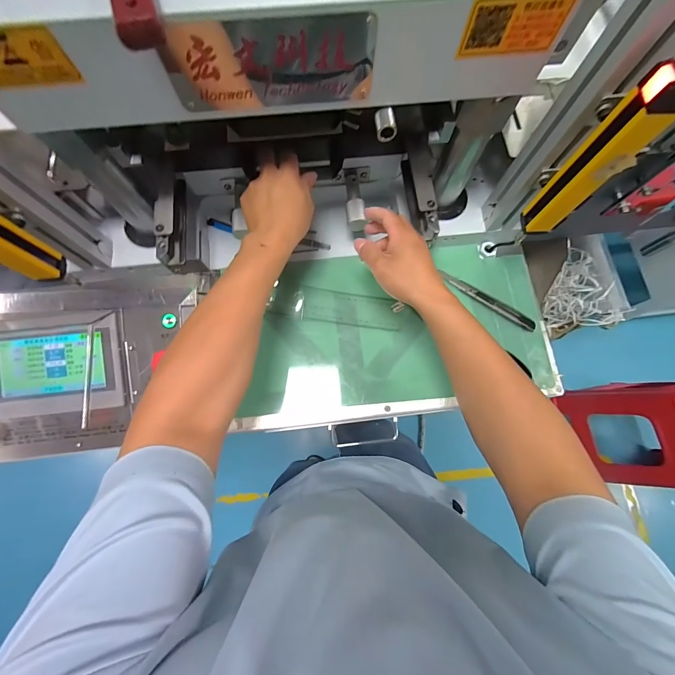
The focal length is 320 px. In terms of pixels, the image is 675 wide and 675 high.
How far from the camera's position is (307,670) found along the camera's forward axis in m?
0.165

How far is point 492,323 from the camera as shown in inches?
19.51

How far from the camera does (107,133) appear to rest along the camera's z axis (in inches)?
13.25

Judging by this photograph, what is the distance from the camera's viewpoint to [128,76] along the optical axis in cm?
26.3

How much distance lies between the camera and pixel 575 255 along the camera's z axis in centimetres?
103.4

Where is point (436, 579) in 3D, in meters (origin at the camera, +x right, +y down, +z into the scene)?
(0.068, 0.164, 0.221)

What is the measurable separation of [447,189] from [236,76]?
312 millimetres

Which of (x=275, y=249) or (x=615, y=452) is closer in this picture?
(x=275, y=249)

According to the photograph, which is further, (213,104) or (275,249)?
(275,249)

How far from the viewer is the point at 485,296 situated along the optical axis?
19.50 inches

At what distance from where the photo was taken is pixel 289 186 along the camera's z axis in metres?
0.381

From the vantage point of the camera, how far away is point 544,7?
9.83 inches

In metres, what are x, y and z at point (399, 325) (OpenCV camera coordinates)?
(0.093, -0.018, 0.490)

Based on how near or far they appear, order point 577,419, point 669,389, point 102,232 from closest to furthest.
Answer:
point 102,232
point 669,389
point 577,419

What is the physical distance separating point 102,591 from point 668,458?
1464 millimetres

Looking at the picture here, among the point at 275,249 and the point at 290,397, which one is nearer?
the point at 275,249

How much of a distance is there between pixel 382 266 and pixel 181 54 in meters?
0.249

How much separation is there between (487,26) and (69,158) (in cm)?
41.2

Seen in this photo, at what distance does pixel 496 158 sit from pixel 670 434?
108.6 centimetres

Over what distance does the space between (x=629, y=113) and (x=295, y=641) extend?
447 millimetres

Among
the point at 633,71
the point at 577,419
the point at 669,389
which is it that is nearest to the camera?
the point at 633,71

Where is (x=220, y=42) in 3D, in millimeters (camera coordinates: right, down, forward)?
(-89, -225, 247)

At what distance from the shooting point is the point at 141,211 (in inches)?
17.50
